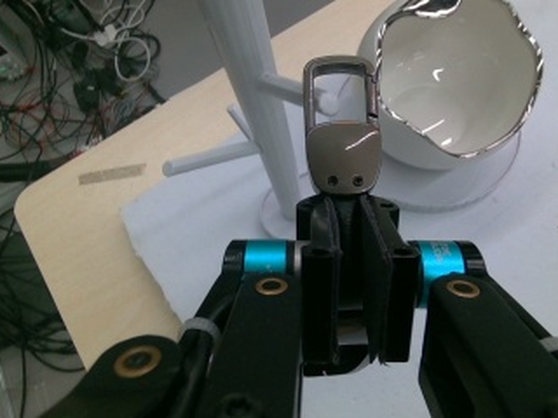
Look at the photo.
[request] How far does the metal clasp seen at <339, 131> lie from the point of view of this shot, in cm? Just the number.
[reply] 11.9
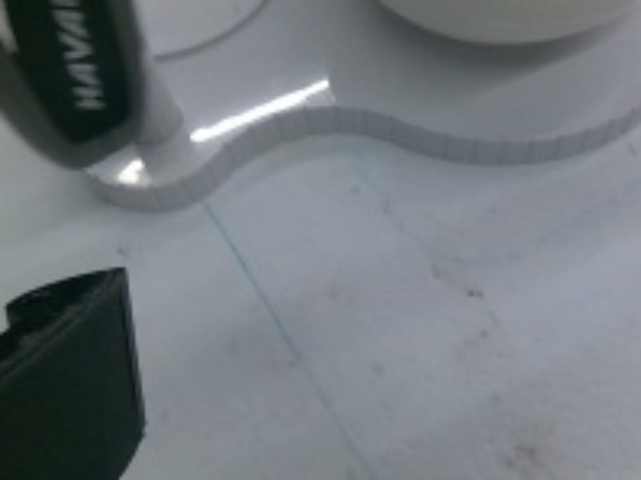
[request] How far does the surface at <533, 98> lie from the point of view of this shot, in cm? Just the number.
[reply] 24.9
